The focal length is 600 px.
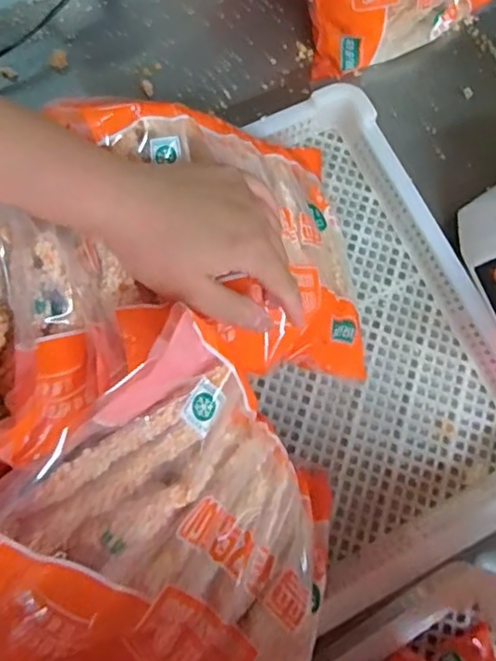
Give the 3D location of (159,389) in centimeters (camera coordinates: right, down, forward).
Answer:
(-5.0, 2.7, 36.3)

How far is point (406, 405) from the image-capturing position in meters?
0.578

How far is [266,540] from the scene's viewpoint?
43.9cm

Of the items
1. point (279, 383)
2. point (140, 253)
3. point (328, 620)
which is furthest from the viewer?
point (279, 383)

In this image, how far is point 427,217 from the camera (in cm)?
57.2

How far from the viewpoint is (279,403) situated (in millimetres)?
575

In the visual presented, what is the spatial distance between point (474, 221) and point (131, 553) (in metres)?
0.391

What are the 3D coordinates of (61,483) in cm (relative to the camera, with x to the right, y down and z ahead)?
(-10.4, 7.7, 37.1)

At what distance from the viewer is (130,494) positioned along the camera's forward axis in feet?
1.242

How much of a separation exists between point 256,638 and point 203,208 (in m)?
0.269

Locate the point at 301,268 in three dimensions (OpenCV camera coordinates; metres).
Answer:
(0.042, -0.055, 0.488)

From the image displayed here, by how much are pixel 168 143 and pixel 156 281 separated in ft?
0.339

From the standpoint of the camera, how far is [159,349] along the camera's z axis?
33.0cm

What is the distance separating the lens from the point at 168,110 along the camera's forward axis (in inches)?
15.84

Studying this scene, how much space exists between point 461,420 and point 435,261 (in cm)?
14.0

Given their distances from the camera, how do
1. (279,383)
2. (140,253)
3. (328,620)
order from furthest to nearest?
(279,383) > (328,620) > (140,253)

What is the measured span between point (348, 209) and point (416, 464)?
23.3cm

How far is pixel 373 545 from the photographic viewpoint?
0.567 meters

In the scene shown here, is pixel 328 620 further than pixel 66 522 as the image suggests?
Yes

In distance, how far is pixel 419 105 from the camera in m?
0.615

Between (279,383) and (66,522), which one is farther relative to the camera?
(279,383)

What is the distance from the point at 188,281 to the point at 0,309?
0.377 feet
